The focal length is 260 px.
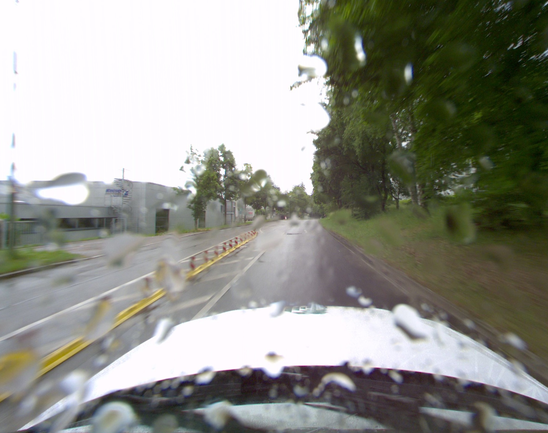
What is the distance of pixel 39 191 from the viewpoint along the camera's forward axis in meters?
29.6

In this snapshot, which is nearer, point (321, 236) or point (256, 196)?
point (321, 236)

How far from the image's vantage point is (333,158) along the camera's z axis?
77.6 ft

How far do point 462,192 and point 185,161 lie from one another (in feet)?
86.1

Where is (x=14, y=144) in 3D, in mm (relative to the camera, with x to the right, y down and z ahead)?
(-7450, -2103, 8428)

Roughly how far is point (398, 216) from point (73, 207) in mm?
25241

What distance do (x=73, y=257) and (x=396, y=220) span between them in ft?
44.8

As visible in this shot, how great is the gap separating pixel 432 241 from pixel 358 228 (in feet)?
26.7

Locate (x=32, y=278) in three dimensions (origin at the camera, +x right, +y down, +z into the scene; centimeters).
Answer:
(-603, 154, 742)

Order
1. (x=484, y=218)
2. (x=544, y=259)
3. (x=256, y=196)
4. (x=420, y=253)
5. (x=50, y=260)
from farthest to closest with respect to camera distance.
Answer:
(x=256, y=196) > (x=50, y=260) > (x=484, y=218) > (x=420, y=253) > (x=544, y=259)

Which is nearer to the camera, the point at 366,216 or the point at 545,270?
the point at 545,270

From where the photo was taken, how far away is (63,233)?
22529mm

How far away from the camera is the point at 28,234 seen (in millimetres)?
19831

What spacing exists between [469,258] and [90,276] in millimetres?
9170

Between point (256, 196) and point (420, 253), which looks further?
point (256, 196)

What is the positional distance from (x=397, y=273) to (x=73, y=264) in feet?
31.5

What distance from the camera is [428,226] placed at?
35.5ft

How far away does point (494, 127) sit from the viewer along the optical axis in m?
5.67

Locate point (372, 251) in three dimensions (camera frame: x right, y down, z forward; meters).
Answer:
(3.32, 1.13, 8.36)

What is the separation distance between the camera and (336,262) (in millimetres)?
7687

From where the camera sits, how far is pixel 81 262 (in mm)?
9316

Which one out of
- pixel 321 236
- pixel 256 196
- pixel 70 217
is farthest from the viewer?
pixel 256 196

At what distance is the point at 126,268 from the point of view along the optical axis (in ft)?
16.1
